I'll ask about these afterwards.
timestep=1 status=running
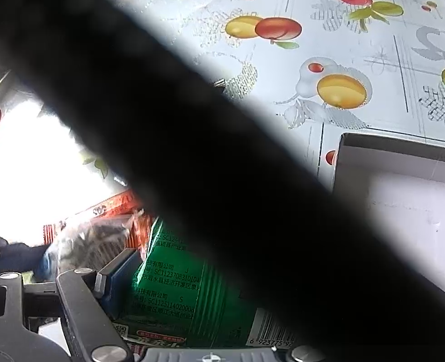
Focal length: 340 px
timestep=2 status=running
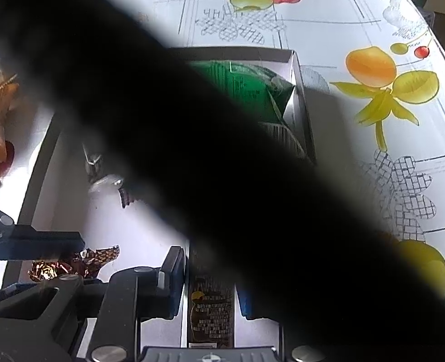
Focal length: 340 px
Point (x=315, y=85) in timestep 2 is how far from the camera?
29.4 centimetres

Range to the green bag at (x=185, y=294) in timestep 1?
10.6 centimetres

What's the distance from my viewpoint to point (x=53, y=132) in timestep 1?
35.6 centimetres

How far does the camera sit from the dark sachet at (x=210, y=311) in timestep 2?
11.5 centimetres

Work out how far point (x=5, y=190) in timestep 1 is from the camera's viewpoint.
31.8 centimetres

